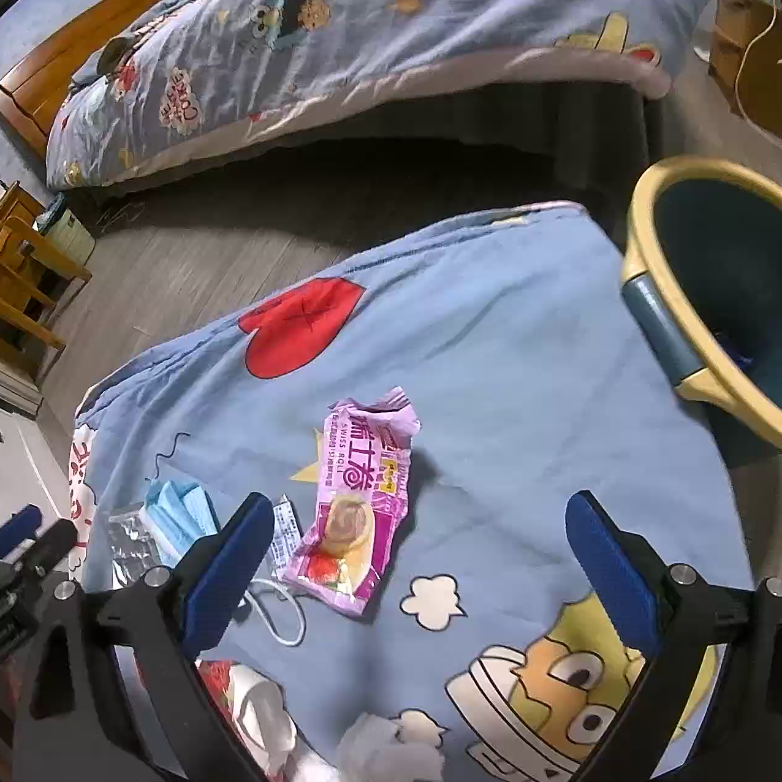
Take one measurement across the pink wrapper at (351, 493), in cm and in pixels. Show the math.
Actual size: about 4.6 cm
Endpoints: (318, 484), (407, 510)
Size in the image = sqrt((407 - 318)^2 + (510 - 484)^2) = 93 px
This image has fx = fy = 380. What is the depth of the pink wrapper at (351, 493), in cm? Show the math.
Distance = focal length * actual size / size in the image = 380 * 4.6 / 93 = 18.8 cm
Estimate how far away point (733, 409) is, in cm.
14.6
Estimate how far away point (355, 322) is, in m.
0.232
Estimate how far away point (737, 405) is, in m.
0.143
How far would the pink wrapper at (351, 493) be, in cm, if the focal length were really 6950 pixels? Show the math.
Distance = focal length * actual size / size in the image = 6950 * 4.6 / 93 = 343.8 cm
